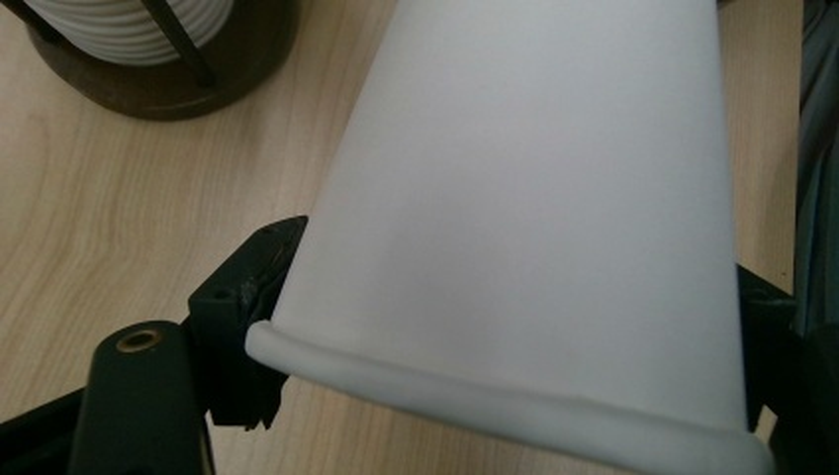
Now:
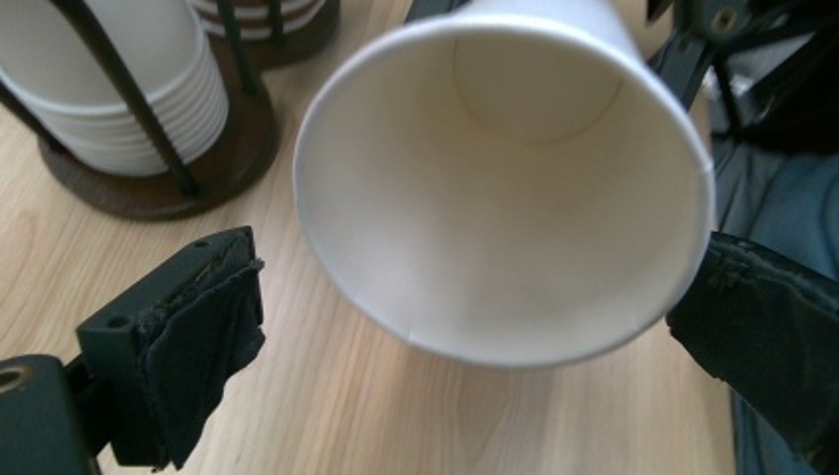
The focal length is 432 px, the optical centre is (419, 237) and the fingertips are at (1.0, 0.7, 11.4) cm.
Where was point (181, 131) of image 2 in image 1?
[186, 6]
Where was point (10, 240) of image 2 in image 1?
[25, 145]
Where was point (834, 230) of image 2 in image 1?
out of view
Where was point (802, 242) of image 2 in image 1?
out of view
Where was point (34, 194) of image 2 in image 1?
[38, 94]
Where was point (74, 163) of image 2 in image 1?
[72, 54]
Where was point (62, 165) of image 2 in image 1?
[60, 57]
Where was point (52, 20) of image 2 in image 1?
out of view
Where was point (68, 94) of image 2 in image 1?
out of view
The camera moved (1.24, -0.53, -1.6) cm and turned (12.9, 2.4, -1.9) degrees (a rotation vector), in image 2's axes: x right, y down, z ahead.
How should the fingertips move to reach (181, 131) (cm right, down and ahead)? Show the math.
In image 1: (186, 6)
Lens distortion: small, but there's too little parallax to triangulate reliably
Depth by eye ≈ 18.7 cm
Right of the camera = (x − centre x) × depth ÷ focal length = (181 − 419) × 18.7 ÷ 432 = -10.3 cm
Down from the camera = (y − centre y) × depth ÷ focal length = (131 − 237) × 18.7 ÷ 432 = -4.6 cm
Offset = (right, down, depth) − fingertips = (-10.3, -4.6, 18.7) − (1.0, 0.7, 11.4) = (-11.3, -5.3, 7.3) cm
Would the fingertips close on that exact spot? no
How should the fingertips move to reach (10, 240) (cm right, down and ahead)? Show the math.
In image 1: (25, 145)
Lens distortion: small, but there's too little parallax to triangulate reliably
Depth by eye ≈ 19.2 cm
Right of the camera ≈ -18.4 cm
Down from the camera ≈ 0.1 cm
Offset = (right, down, depth) − fingertips = (-18.4, 0.1, 19.2) − (1.0, 0.7, 11.4) = (-19.4, -0.6, 7.8) cm
Would the fingertips close on that exact spot? no
